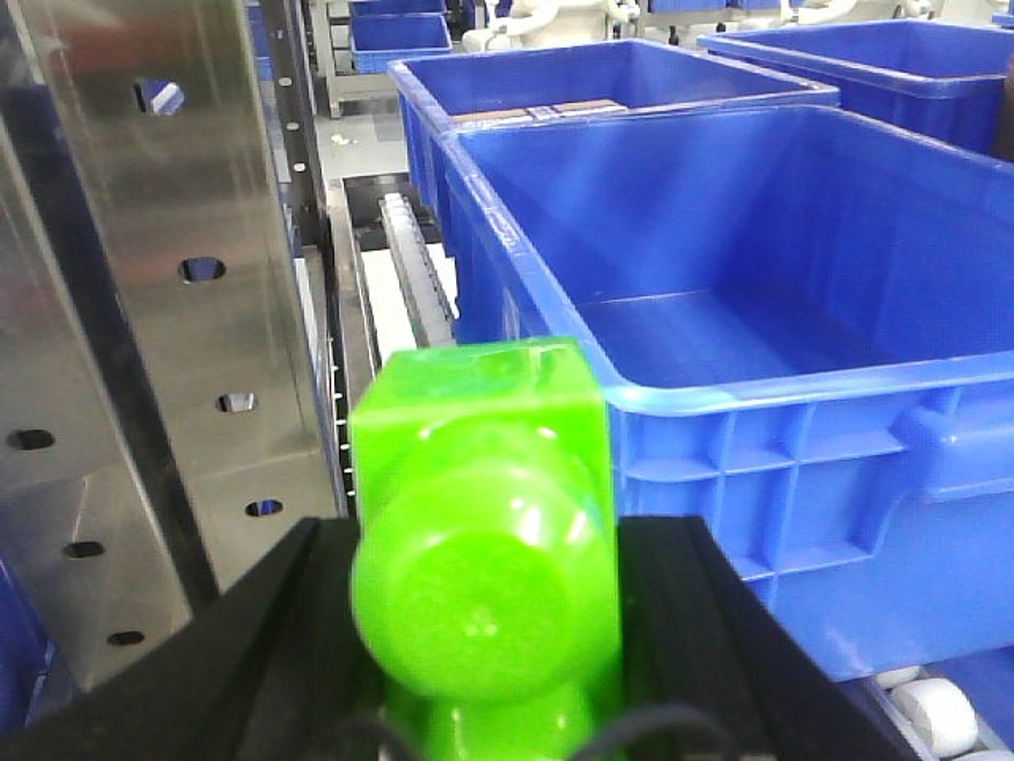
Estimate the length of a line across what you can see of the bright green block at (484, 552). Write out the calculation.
True size ≈ 2.9 cm
Edge pixels: (356, 559), (613, 546)
Apparent size = √((613 - 356)² + (559 - 546)²) = 257 px
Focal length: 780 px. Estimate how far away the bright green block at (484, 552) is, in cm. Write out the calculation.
Depth = focal length · true size / apparent size = 780 · 2.9 / 257 = 8.8 cm
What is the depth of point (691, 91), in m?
0.88
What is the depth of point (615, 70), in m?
1.04
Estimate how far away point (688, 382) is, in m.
0.58
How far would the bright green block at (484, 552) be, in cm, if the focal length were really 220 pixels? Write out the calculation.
Depth = focal length · true size / apparent size = 220 · 2.9 / 257 = 2.5 cm
